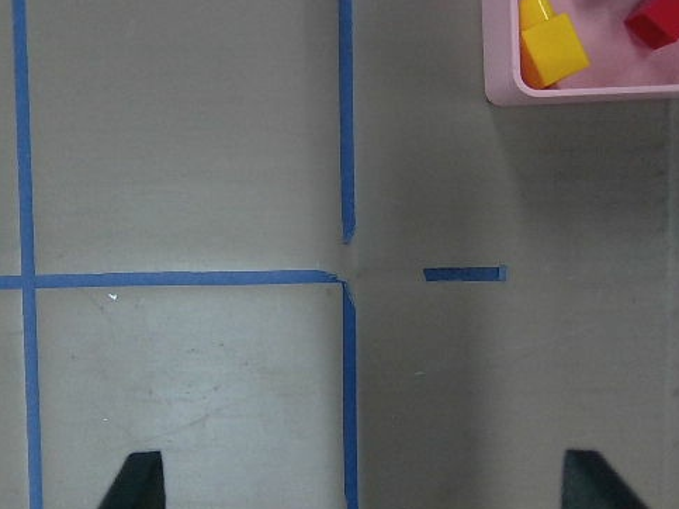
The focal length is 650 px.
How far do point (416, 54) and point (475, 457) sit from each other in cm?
30.5

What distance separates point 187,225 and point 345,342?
0.147m

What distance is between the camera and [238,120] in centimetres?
47.7

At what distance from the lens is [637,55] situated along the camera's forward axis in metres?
0.478

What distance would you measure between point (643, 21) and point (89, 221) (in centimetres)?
42.2

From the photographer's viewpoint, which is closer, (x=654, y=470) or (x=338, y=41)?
(x=338, y=41)

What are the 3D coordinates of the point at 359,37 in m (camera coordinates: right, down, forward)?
(0.014, -0.160, 0.474)

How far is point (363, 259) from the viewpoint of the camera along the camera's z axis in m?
0.488

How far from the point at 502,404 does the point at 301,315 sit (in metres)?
0.165

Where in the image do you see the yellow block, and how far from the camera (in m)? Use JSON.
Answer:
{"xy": [551, 41], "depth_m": 0.415}

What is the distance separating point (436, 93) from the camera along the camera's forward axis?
479mm

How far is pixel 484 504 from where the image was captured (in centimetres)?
50.6

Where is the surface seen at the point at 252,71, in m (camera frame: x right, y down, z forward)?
(-0.064, -0.135, 0.474)

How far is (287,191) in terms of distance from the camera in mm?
482

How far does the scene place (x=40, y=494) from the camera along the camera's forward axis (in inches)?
19.59

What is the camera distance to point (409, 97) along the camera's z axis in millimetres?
478
